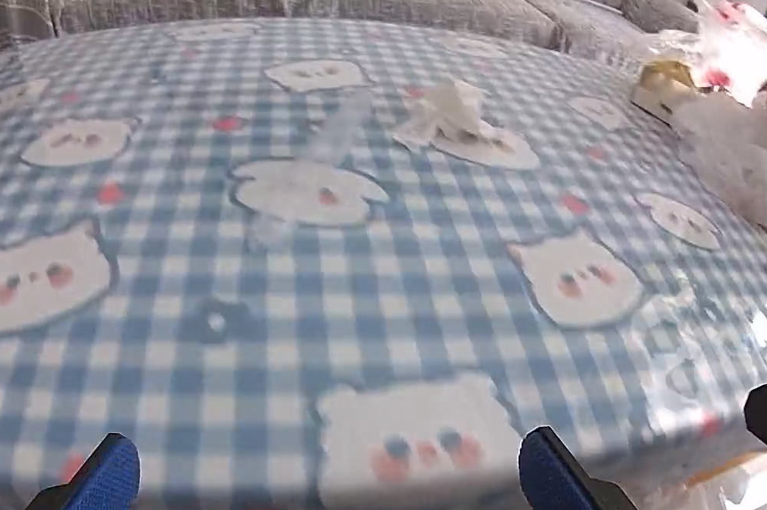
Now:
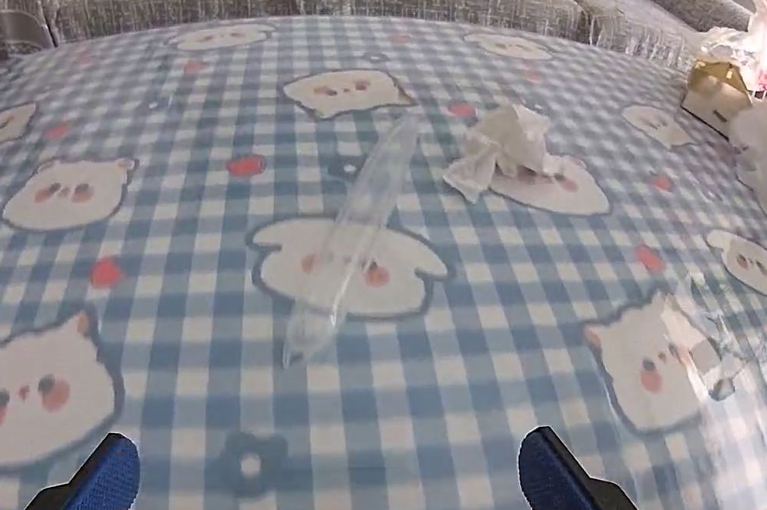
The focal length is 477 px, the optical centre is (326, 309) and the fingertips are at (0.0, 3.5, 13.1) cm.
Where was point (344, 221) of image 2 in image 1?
[304, 162]
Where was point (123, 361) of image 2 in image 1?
[120, 253]
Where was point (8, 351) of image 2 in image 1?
[22, 249]
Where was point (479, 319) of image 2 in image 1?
[414, 232]
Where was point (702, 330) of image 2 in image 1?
[625, 261]
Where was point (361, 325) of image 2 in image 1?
[313, 230]
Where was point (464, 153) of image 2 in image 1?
[411, 118]
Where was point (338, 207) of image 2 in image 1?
[301, 152]
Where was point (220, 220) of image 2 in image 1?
[206, 160]
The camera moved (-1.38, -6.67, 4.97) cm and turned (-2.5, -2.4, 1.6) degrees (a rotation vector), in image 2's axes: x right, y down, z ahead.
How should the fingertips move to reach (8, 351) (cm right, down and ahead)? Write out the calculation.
Same point in image 1: (22, 249)
Lens distortion: too large to triangulate
Estimated depth ≈ 21.3 cm
Right of the camera ≈ -17.0 cm
Down from the camera ≈ 2.3 cm
Offset = (right, down, depth) − fingertips = (-17.0, 2.3, 21.3) − (0.0, 3.5, 13.1) = (-17.0, -1.2, 8.2) cm
Between the fingers? no
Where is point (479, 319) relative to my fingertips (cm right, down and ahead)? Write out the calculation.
Same point in image 1: (414, 232)
Lens distortion: small
Corrected for the turn = (414, 232) rotated by (2.5, 2.4, -1.6) degrees = (433, 207)
Disparity in y = 207 − 319 = -112 px
Pixels from centre = 207 − 309 = -102 px
Depth = (focal length × move down − pixels from centre × move ahead) / disparity = (477 × (-6.67) − (-102) × 4.97) / (-112) = (-3181.59 − (-506.94)) / (-112) = -2674.65 / (-112) = 23.9 cm
Right of the camera ≈ 7.9 cm
Down from the camera ≈ 0.5 cm
Offset = (right, down, depth) − fingertips = (7.9, 0.5, 23.9) − (0.0, 3.5, 13.1) = (7.9, -3.0, 10.8) cm
Between the fingers? no
